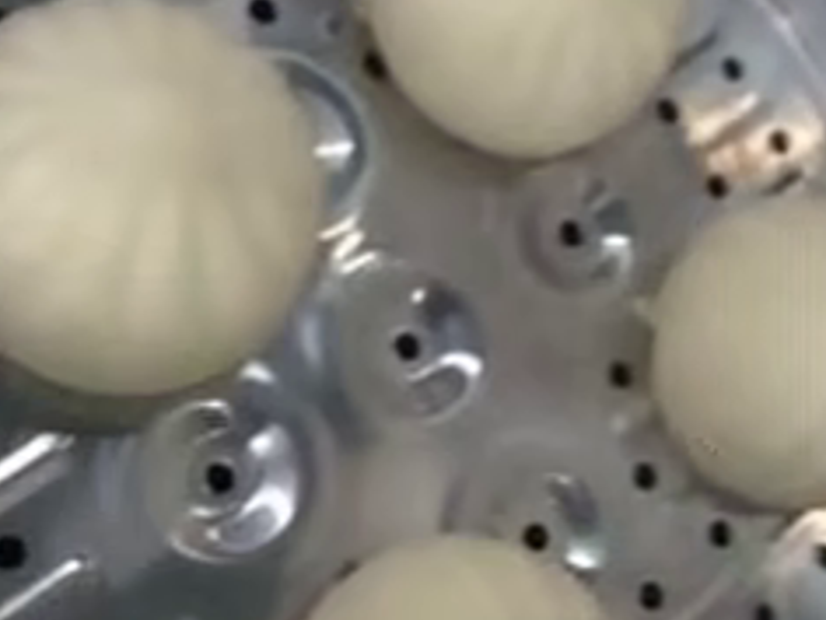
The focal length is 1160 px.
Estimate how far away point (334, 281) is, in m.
0.25
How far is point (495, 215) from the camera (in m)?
0.27
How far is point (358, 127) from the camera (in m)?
0.26
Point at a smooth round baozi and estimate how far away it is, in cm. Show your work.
Pixel: (120, 169)
Opposite edges: (17, 359), (222, 32)
Size in pixels = sqrt((222 - 17)^2 + (359 - 32)^2) = 386 px
Physical size ≈ 7.2 cm
Distance = focal length * physical size / size in pixels = 1160 * 7.2 / 386 = 21.6 cm
